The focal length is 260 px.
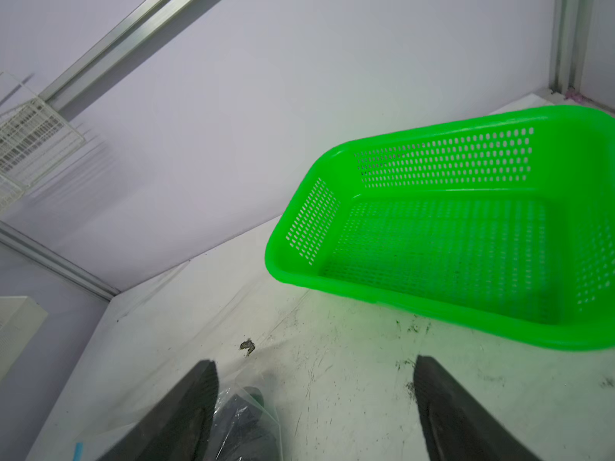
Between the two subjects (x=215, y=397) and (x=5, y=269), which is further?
(x=5, y=269)

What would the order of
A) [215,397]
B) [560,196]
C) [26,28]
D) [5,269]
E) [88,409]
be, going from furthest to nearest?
1. [5,269]
2. [88,409]
3. [26,28]
4. [560,196]
5. [215,397]

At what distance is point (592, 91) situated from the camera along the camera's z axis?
0.42 meters

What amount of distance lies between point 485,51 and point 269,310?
55.6 cm

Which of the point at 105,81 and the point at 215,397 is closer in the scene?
the point at 215,397

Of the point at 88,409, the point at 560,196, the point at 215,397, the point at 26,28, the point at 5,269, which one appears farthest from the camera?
the point at 5,269

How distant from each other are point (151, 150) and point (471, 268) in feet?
1.93

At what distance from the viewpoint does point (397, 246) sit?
391mm

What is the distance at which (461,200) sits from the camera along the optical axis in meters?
0.38

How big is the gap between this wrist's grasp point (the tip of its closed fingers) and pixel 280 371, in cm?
30.5

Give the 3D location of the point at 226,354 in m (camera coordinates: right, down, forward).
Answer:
(-0.131, 0.189, 0.432)

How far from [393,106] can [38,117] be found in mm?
621

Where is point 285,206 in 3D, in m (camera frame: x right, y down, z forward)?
(-0.053, -0.056, 0.621)

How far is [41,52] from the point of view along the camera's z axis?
1.324 ft

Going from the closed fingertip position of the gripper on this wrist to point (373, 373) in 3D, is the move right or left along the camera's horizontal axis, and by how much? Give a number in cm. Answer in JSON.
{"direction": "right", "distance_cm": 7.6}

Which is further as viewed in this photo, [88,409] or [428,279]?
[88,409]

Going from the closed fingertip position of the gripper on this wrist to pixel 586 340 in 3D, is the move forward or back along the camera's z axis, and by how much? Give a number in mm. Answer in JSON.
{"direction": "forward", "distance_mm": 70}

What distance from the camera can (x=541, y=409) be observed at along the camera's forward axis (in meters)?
0.22

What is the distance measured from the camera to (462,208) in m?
0.38

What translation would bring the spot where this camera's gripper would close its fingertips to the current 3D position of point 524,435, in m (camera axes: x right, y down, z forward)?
(0.183, 0.115, 0.124)

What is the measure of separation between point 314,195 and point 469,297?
266 mm

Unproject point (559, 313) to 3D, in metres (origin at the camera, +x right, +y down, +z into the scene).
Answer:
(0.249, 0.076, 0.252)

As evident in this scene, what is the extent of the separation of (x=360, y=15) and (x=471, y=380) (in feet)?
1.57

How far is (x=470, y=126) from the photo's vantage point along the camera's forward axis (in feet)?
1.09

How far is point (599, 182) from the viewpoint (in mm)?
237

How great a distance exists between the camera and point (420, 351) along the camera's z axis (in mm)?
296

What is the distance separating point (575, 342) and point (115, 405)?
0.66 metres
